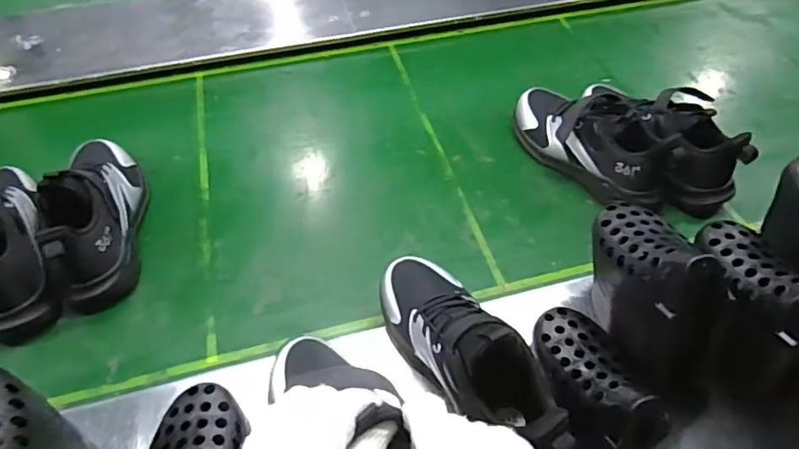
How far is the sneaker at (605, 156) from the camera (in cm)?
71.1
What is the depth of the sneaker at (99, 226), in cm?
62.9
